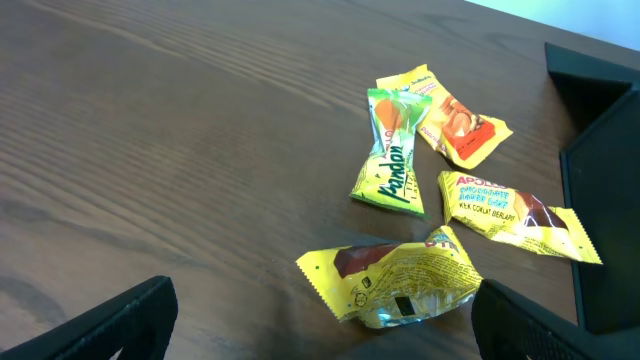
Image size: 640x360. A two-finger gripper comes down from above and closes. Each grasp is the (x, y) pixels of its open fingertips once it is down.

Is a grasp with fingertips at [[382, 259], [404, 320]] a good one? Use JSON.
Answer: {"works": false, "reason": "slips"}

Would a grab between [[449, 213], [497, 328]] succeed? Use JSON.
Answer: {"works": false, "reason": "slips"}

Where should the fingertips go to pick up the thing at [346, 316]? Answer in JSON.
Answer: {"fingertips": [[375, 240], [413, 346]]}

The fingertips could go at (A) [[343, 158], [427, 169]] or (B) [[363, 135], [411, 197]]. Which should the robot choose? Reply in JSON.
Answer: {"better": "A", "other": "too_narrow"}

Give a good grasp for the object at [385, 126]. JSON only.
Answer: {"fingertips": [[356, 148], [420, 162]]}

